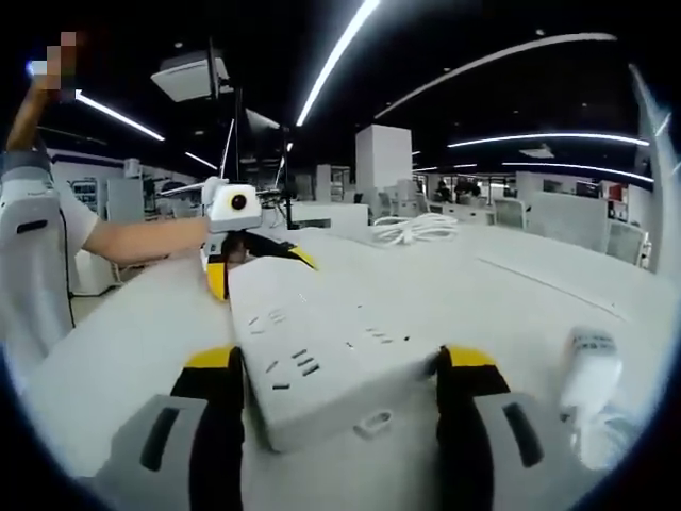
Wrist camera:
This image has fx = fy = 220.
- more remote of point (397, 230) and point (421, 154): point (421, 154)
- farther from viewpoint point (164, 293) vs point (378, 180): point (378, 180)
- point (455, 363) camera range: 8.3cm
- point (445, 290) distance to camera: 22.9cm
